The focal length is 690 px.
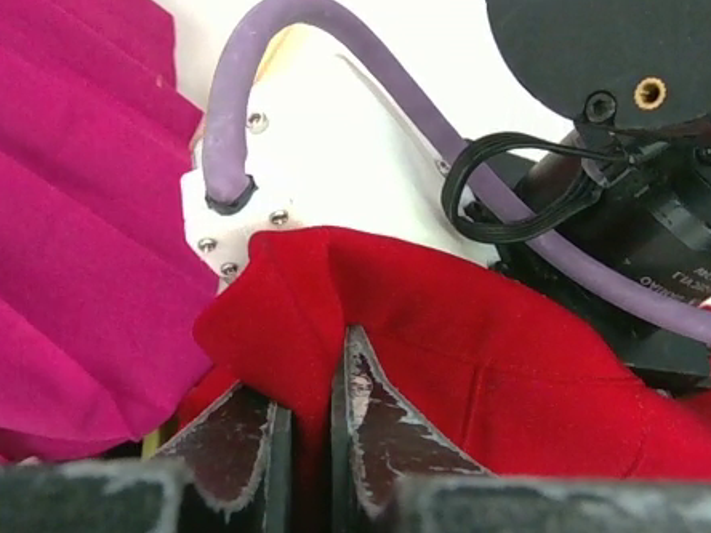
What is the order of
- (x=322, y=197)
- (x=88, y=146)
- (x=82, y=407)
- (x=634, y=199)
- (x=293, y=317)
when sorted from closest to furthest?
(x=293, y=317) < (x=322, y=197) < (x=634, y=199) < (x=82, y=407) < (x=88, y=146)

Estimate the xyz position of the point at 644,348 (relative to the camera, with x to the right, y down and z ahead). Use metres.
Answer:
(0.080, 0.023, 0.197)

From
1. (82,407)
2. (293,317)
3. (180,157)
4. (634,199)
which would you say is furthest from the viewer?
(180,157)

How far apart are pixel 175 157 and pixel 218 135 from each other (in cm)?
32.4

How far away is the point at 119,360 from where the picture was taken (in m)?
0.35

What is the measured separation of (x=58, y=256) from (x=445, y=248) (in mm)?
229

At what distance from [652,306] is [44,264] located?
0.27 m

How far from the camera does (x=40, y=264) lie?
323 mm

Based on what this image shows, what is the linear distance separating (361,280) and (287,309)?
0.04 metres

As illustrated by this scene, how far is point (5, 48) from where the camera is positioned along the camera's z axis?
342mm

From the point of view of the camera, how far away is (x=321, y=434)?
96 mm

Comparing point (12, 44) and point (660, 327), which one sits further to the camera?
point (12, 44)

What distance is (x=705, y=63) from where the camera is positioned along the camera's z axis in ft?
0.38

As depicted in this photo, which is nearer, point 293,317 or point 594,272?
point 293,317

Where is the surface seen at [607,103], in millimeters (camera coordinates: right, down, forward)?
(45, -29, 125)

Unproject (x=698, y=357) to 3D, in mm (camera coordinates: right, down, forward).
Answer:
(100, 27, 208)

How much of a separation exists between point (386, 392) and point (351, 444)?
0.76 inches

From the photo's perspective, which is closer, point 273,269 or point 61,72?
point 273,269

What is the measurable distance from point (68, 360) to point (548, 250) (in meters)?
0.23

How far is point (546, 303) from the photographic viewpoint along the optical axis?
0.16 m

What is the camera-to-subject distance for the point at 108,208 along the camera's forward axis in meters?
0.38

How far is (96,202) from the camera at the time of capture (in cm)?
37.4

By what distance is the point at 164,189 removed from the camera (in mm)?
421
